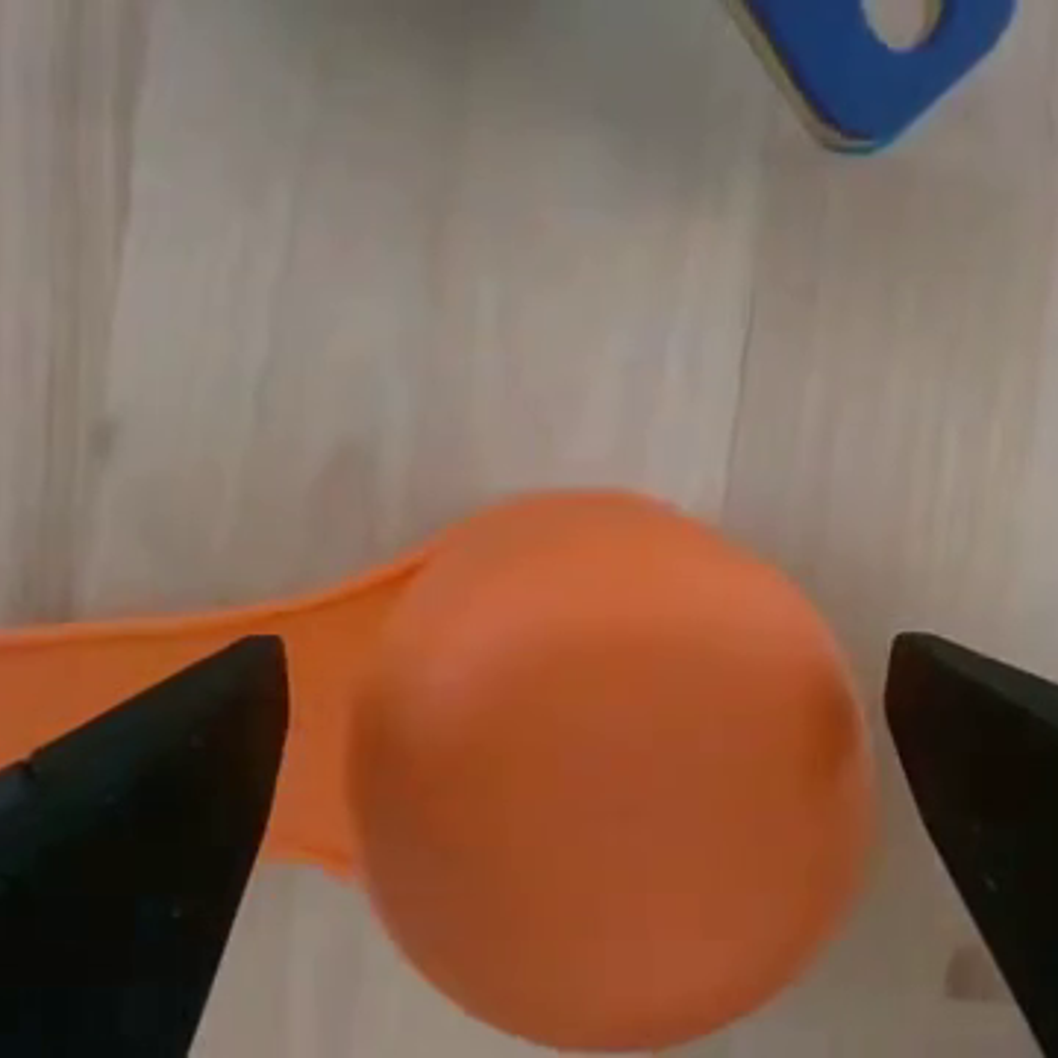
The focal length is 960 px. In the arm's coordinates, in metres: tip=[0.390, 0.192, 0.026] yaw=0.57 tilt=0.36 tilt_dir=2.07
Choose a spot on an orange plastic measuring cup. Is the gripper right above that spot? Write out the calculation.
Orange plastic measuring cup: at (598, 768)
Going straight down, the gripper lands at: (598, 688)
Error right in the picture: about 0.000 m
Error up in the picture: about -0.008 m
Picture right, in the arm's axes = (cos(yaw), sin(yaw)) = (cos(0.57), sin(0.57)) = (0.842, 0.540)
Picture up, in the arm's axes = (-sin(yaw), cos(yaw)) = (-0.540, 0.842)
Move = error right * picture right + error up * picture up = 0.000 * (0.842, 0.540) + (-0.008) * (-0.540, 0.842) = (0.004, -0.007) m
Target = tip + move = (0.390, 0.192) + (0.004, -0.007) = (0.394, 0.185) m
Length of the move = sqrt(0.004^2 + (-0.007)^2) = 0.008 m
Lined up (within 0.02 m)? 0.008 < 0.02, so yes
